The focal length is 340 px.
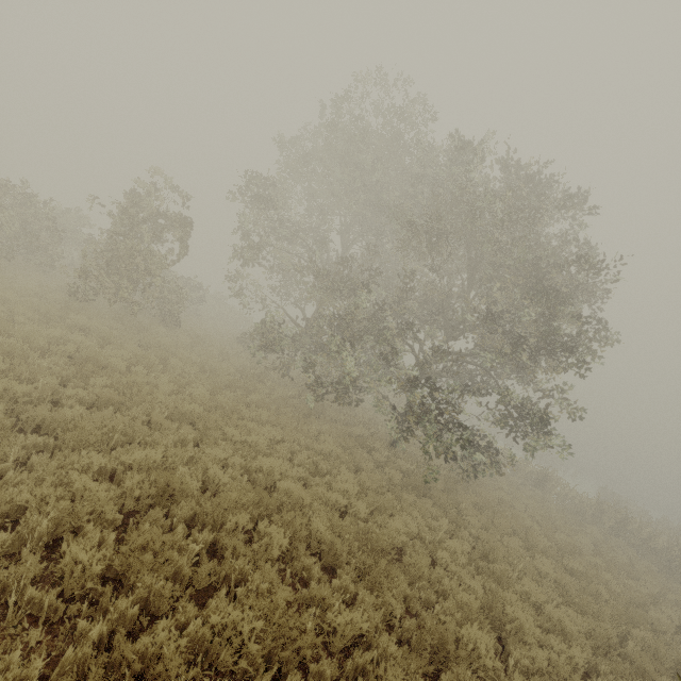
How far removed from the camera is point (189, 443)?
25.3 feet

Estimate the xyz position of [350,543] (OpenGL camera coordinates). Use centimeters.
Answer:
(20, -402, -675)

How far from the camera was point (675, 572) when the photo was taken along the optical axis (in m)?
15.9

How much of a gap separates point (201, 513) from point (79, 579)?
1952 mm

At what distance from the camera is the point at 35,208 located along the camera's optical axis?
49.0 ft

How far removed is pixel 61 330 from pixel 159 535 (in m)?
7.99

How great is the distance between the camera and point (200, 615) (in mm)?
4043

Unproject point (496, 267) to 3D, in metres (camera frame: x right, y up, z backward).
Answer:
(5.91, 2.76, -12.90)

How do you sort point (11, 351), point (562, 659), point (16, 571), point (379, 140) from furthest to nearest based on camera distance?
point (379, 140)
point (11, 351)
point (562, 659)
point (16, 571)

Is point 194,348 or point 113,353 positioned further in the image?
point 194,348

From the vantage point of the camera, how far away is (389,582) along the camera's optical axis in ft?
19.9

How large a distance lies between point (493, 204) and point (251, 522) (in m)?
11.9

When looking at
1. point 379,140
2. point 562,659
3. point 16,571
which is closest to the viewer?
point 16,571

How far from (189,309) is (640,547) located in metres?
31.3

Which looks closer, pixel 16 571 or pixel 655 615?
pixel 16 571

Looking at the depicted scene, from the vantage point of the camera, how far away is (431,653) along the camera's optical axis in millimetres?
5039

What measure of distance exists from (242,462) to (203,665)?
14.1 ft

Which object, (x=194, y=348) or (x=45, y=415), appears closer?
(x=45, y=415)

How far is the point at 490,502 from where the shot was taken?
13.5m

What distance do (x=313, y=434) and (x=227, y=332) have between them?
15.1m

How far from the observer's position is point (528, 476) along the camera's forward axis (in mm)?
22625

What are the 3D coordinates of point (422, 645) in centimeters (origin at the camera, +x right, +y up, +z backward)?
(124, -457, -511)

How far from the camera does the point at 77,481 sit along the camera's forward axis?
4.69 metres
